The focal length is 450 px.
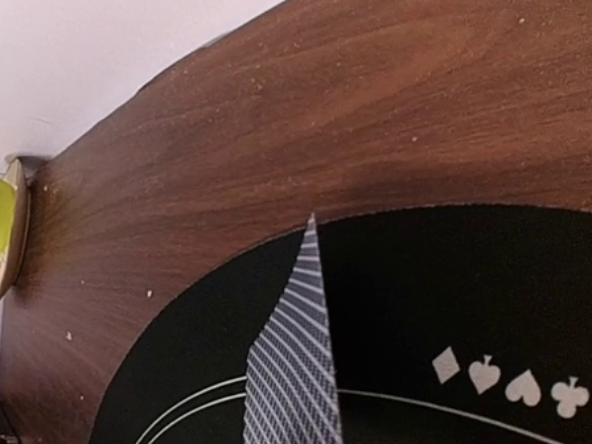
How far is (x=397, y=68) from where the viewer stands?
0.451ft

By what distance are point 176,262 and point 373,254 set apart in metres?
0.113

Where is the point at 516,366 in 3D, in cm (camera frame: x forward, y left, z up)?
(9.1, -5.1, -3.2)

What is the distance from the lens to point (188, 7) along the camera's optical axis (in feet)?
0.699

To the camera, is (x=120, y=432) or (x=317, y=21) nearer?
(x=317, y=21)

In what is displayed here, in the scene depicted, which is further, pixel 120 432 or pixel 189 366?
pixel 120 432

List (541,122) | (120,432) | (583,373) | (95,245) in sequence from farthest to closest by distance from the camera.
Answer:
1. (95,245)
2. (120,432)
3. (541,122)
4. (583,373)

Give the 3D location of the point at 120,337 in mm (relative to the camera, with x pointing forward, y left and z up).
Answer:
(239, 101, -66)

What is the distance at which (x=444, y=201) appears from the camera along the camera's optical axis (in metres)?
0.117

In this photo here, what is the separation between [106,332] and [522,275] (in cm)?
23.9

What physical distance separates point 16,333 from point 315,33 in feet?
1.622

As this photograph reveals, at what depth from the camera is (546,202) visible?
0.318ft

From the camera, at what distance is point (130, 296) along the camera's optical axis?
9.41 inches

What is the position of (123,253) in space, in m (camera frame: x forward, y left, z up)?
(0.255, 0.103, -0.018)

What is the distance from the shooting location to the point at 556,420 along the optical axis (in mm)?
81

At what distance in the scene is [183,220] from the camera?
211mm

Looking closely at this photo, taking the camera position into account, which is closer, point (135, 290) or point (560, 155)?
point (560, 155)

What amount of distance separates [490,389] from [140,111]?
10.42 inches

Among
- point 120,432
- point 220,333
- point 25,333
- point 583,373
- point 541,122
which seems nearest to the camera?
point 583,373

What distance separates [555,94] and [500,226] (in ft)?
0.125

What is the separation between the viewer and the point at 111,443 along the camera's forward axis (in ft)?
0.732

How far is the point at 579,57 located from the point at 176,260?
183 mm

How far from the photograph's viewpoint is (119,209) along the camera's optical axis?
0.894 feet
